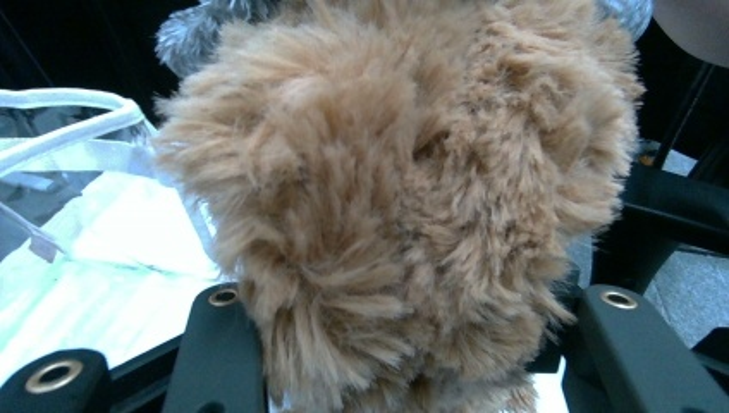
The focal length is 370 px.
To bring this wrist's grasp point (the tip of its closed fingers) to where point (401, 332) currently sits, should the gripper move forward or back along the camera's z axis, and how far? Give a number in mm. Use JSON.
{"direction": "back", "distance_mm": 44}

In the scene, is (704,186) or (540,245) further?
(704,186)

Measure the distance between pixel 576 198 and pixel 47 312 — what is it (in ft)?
1.46

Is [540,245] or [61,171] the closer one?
[540,245]

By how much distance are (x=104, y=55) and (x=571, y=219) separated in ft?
5.45

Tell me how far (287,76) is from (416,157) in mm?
28

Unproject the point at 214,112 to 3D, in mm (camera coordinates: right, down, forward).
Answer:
(-28, -17, 69)

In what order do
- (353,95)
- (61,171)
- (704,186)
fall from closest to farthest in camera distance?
(353,95) → (61,171) → (704,186)

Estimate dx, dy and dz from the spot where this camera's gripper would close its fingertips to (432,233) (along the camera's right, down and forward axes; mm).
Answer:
(2, -2, -46)

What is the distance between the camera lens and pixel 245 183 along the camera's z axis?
2.57 inches

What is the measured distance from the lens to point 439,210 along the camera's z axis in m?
0.07

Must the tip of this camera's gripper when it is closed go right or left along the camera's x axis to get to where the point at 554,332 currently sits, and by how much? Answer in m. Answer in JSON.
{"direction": "right", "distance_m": 0.029}

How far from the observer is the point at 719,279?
1.07 metres

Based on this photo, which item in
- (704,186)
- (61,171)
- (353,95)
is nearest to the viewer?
(353,95)

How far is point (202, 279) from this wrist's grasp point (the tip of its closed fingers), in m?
0.31

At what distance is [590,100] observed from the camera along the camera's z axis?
0.219 ft

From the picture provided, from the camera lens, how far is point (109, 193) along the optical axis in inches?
18.16

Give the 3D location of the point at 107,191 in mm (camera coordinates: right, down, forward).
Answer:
(-320, -17, 463)

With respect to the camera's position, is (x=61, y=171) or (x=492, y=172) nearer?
(x=492, y=172)

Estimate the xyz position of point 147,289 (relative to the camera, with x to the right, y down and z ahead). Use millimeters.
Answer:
(-208, 81, 357)

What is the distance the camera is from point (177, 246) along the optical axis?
39.3 cm

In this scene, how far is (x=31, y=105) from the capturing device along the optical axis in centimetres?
23.4

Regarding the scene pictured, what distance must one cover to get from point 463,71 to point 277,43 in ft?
0.12

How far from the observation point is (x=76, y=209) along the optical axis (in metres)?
0.44

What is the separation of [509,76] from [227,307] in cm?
7.0

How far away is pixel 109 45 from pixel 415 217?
161.4 centimetres

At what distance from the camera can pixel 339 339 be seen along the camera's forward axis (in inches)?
2.65
